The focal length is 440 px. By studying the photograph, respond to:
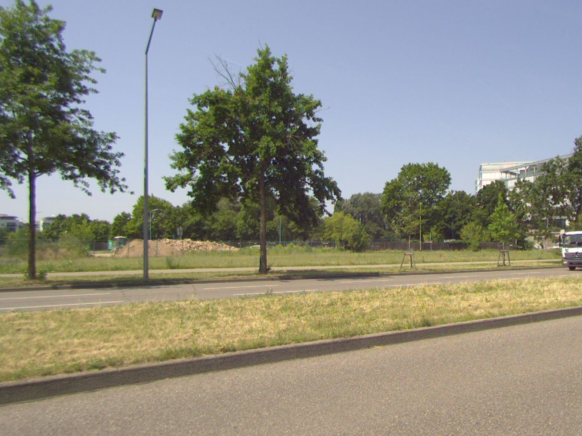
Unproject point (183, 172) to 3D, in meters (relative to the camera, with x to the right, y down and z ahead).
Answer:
(-5.06, -2.06, 21.88)

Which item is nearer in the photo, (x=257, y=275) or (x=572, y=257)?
(x=257, y=275)

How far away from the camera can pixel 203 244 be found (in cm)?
6920

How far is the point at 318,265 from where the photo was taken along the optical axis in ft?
89.7

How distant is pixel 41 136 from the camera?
54.1ft

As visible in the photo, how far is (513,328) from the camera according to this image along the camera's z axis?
6860 mm

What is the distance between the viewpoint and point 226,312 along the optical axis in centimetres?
751

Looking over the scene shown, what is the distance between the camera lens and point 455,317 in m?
7.02

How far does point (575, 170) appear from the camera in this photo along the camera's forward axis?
116 feet

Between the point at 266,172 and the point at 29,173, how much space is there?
9930mm

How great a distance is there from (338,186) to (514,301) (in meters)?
15.3

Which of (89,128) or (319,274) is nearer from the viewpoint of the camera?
(89,128)

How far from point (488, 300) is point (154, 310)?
6209mm

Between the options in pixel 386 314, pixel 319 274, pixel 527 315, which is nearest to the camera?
pixel 386 314

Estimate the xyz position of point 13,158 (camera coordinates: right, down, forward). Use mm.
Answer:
(-10406, -2141, 18031)

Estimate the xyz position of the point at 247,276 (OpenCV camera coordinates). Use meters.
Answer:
(-1.91, 2.56, 20.17)

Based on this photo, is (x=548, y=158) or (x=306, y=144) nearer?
(x=306, y=144)

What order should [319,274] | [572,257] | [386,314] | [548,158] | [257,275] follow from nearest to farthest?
[386,314], [257,275], [319,274], [572,257], [548,158]

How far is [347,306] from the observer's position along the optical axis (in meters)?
7.93

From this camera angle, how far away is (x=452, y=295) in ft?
30.5

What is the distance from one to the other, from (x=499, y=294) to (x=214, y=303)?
6.22m

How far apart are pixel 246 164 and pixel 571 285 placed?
1580 cm

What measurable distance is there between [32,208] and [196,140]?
7.05 meters
